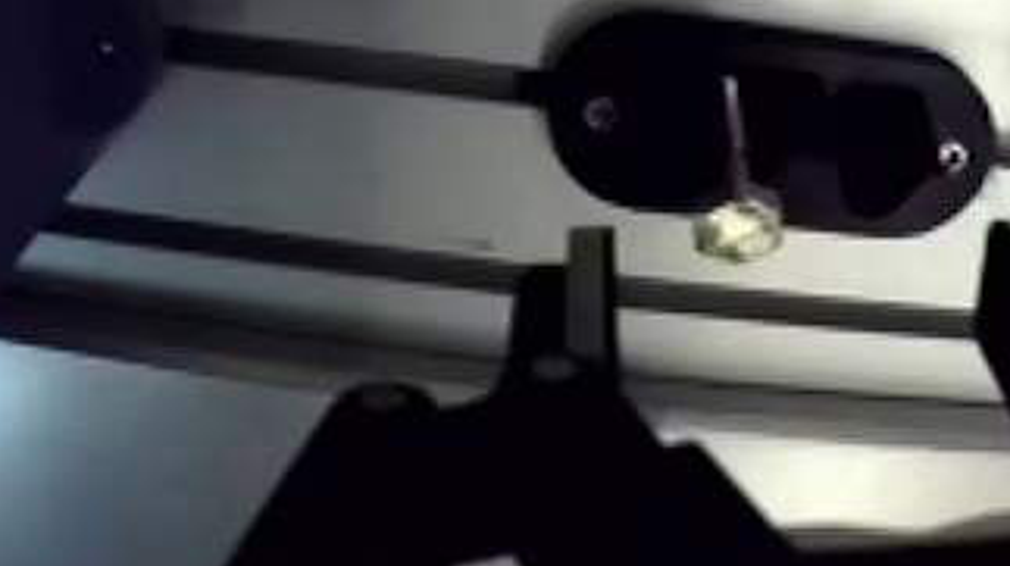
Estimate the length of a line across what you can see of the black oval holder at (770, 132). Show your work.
True size ≈ 10.7 cm
Edge pixels: (537, 97), (996, 154)
Size in the image = √((996 - 537)² + (154 - 97)²) = 463 px
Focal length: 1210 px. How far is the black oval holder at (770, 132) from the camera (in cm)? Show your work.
Depth = focal length · true size / size in the image = 1210 · 10.7 / 463 = 28.0 cm
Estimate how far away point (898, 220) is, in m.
0.273
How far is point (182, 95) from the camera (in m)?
0.271
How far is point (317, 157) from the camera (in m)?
0.278
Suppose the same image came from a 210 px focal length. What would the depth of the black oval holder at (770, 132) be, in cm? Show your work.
Depth = focal length · true size / size in the image = 210 · 10.7 / 463 = 4.9 cm
